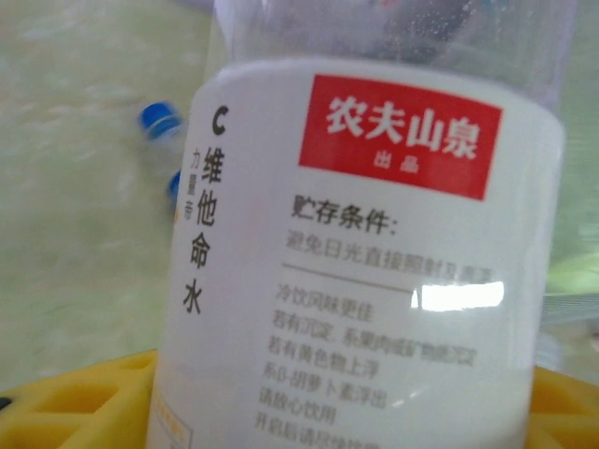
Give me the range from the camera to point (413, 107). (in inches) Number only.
1.8
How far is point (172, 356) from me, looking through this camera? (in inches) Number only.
2.4
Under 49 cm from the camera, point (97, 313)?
yes
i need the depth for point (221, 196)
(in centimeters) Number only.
5.7
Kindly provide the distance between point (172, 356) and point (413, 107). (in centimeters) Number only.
5.3
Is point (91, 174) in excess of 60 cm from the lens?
no
